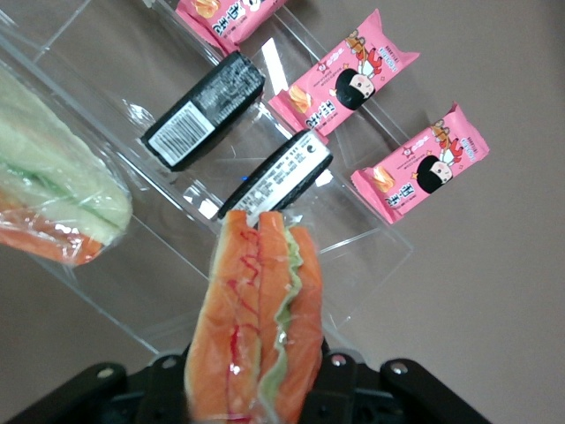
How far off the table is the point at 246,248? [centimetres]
21.0
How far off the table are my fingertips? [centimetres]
18.9
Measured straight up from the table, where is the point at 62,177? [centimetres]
18.5
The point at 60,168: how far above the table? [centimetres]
18.5
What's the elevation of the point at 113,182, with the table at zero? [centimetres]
16.4
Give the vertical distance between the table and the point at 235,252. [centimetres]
21.1
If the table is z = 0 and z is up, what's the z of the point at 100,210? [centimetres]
17.1
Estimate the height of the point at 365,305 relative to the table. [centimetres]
0.0
